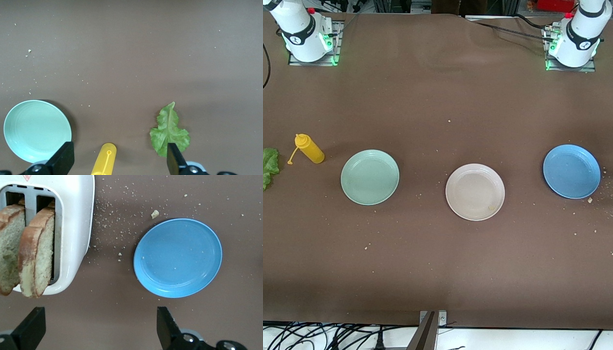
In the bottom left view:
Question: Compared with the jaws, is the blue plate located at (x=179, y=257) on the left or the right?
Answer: Right.

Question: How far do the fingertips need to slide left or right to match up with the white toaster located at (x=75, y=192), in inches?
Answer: Left by 1.6 inches.

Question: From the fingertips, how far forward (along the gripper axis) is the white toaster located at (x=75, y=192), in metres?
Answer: 0.099 metres.

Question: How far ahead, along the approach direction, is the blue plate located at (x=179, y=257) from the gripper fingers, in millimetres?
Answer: 282 millimetres.

